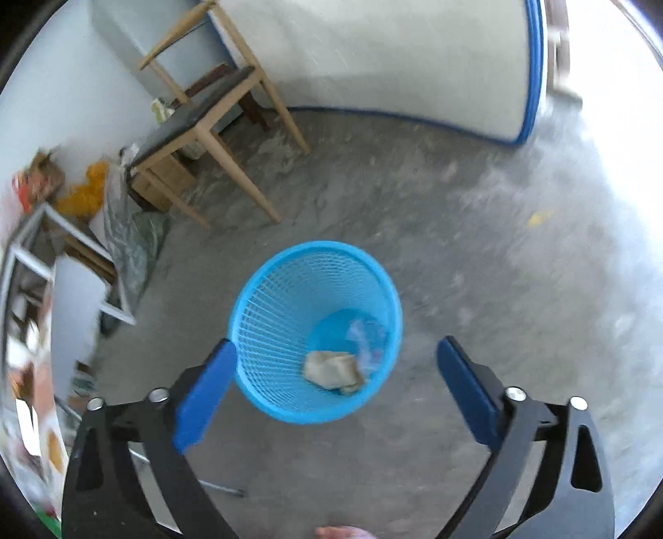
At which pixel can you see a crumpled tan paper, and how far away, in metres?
(331, 368), 0.447 metres

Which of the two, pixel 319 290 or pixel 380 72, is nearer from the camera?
pixel 319 290

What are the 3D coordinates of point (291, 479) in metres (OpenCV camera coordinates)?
(-0.093, 0.463, 0.421)

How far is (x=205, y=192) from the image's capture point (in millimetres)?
1124

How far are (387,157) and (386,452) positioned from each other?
78.8 cm

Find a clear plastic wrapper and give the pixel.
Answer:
(367, 336)

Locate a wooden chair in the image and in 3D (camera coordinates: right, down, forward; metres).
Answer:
(198, 119), at (-0.305, -0.341, 0.451)

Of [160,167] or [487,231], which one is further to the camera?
[160,167]

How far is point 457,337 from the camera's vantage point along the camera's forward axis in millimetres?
446

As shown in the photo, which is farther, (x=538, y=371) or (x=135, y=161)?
(x=135, y=161)

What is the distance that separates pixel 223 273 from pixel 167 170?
2.670 feet

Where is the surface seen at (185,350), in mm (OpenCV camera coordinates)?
(-488, 267, 719)

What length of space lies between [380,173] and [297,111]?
766mm

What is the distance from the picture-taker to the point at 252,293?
41.3 centimetres

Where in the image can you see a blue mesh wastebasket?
(285,315)

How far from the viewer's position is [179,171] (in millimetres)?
1151

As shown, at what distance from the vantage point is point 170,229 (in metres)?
1.12

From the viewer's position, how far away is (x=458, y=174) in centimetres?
60.9

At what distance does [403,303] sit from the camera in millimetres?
523

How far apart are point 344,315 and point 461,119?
2.278 ft

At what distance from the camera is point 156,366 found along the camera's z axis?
2.454ft
